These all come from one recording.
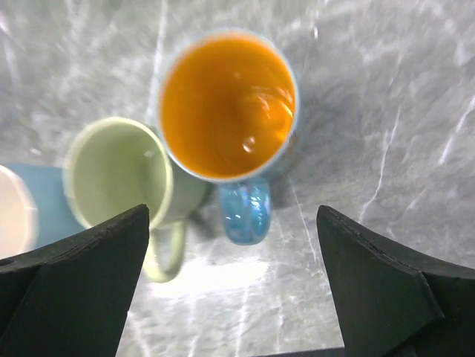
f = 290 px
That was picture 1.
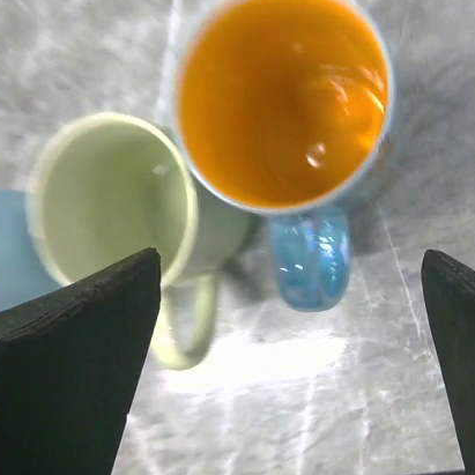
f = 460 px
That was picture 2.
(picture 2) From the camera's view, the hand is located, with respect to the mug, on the right.
